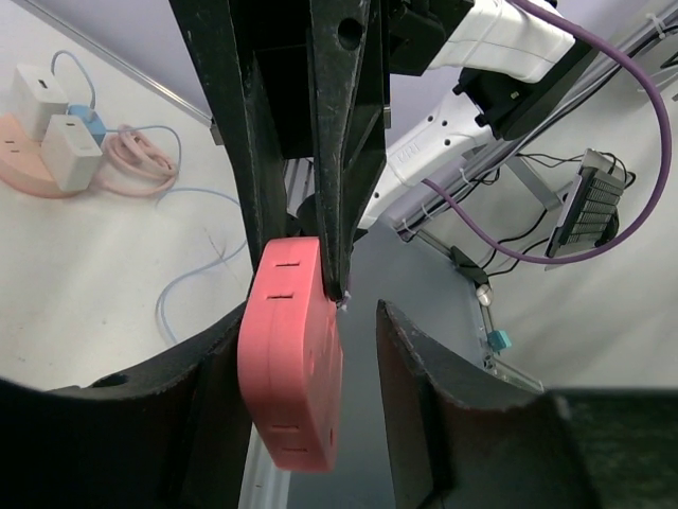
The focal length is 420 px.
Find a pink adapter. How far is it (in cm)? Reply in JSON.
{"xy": [290, 355], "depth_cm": 9.7}
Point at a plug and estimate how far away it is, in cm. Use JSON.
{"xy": [71, 154], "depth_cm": 40.8}
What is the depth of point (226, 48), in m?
0.124
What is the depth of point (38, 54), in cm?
55.6
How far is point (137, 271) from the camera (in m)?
0.472
